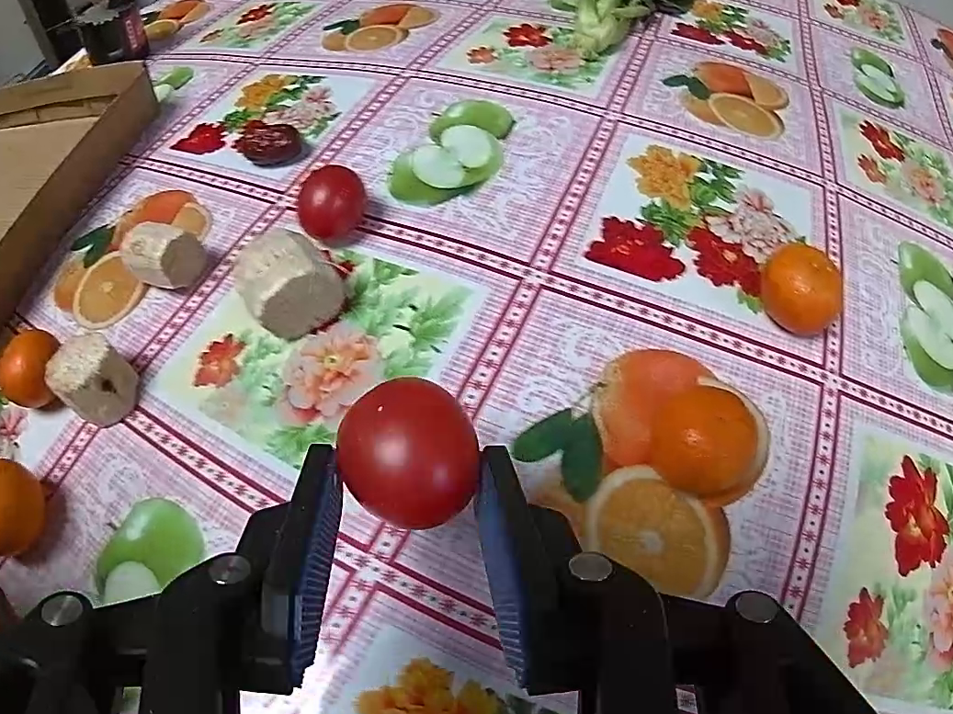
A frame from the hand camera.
Query: In the real world, how wide is the red tomato seen at (406, 440)?
Result: 2.8 cm
Query: Roughly how far is the red tomato seen at (406, 440) from the orange seen at (799, 278) in the actual scene?
Result: 15.6 cm
